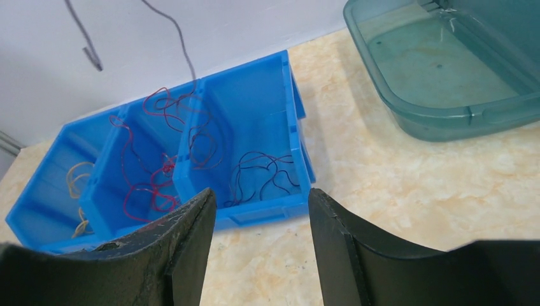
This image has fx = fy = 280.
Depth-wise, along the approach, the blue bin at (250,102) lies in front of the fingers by 30.6 cm.
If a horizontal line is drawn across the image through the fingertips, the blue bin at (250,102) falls above it.
